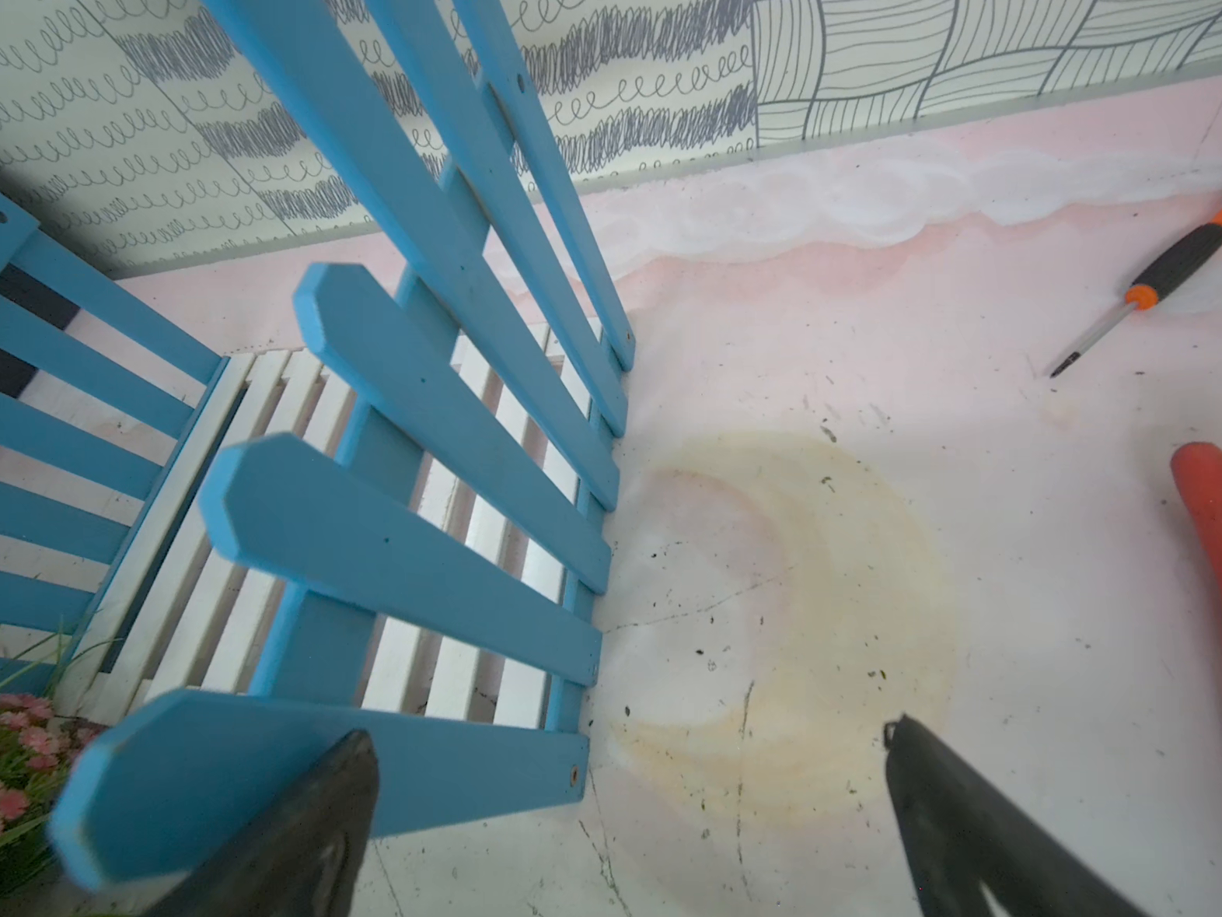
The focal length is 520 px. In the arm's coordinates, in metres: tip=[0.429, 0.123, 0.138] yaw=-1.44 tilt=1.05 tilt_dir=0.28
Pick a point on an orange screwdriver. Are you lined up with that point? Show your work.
Orange screwdriver: at (1168, 267)
Spot straight below the gripper: (708, 784)
Error right in the picture ≈ 0.209 m
Error up in the picture ≈ 0.173 m
Picture right, in the arm's axes = (cos(yaw), sin(yaw)) = (cos(-1.44), sin(-1.44)) = (0.130, -0.991)
Picture up, in the arm's axes = (-sin(yaw), cos(yaw)) = (0.991, 0.130)
Move = error right × picture right + error up × picture up = 0.209 × (0.130, -0.991) + 0.173 × (0.991, 0.130) = (0.199, -0.185) m
Goal = tip + move = (0.429, 0.123) + (0.199, -0.185) = (0.628, -0.062) m
Length of the move = √(0.199² + (-0.185)²) = 0.272 m
Lined up (within 0.02 m)? 0.272 ≥ 0.02, so no
